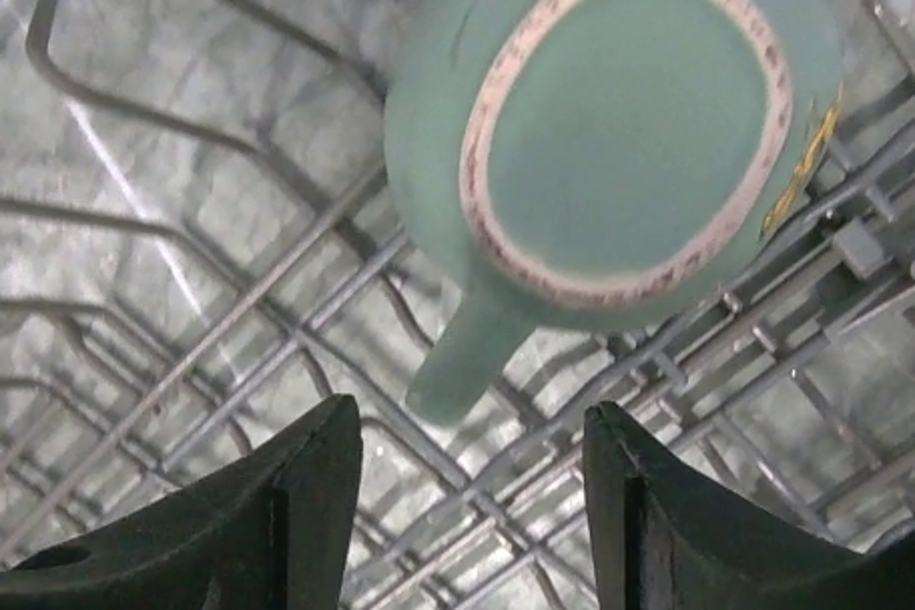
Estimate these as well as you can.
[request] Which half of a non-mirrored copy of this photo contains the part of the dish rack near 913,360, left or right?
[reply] Right.
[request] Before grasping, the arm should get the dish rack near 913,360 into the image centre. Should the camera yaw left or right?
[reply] Right.
